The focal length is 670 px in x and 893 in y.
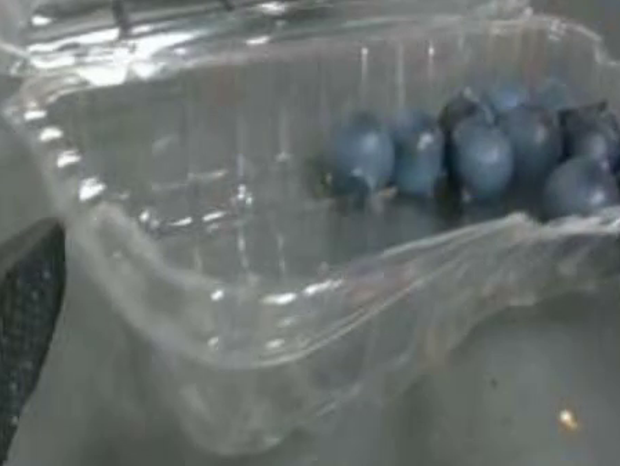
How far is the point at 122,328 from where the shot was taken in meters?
0.15

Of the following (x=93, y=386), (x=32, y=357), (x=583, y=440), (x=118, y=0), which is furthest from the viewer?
(x=118, y=0)

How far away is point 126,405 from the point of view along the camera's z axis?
139mm

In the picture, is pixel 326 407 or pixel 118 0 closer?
pixel 326 407

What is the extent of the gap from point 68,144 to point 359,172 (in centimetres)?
7.9

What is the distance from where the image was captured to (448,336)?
17.5 cm

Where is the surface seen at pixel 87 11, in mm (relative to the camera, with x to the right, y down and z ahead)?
(-72, -54, 213)

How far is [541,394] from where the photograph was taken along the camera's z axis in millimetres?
175

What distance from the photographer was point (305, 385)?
0.15 metres

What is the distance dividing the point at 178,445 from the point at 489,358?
0.275ft

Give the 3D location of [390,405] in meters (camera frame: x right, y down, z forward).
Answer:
(0.019, 0.030, 0.158)

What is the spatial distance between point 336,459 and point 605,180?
0.10m

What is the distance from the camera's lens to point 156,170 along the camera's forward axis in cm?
17.9

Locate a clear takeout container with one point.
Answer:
(394, 260)

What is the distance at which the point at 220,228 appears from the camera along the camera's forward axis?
174mm

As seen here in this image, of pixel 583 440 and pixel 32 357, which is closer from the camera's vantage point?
pixel 32 357

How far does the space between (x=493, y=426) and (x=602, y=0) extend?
255 mm

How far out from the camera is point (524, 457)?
16.1 centimetres
